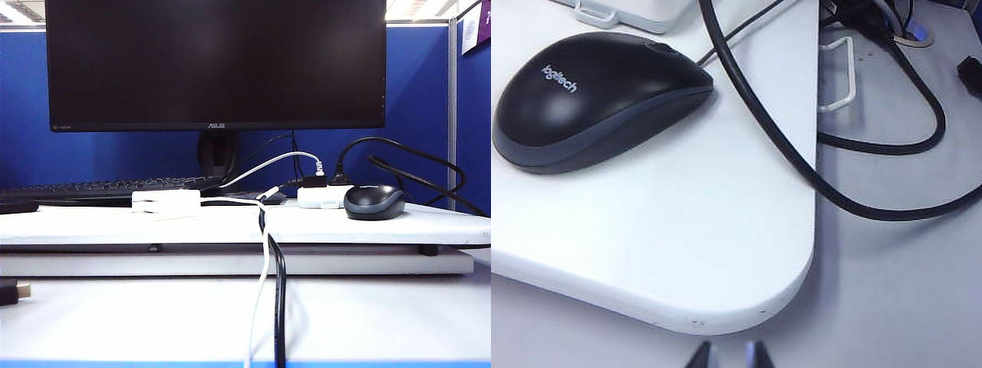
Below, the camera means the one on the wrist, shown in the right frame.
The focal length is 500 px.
| grip width for the mouse seen at (595, 100) | 6.0 cm |
| length (the mouse seen at (595, 100)) | 9.5 cm |
| the mouse seen at (595, 100) z-depth | 21.6 cm |
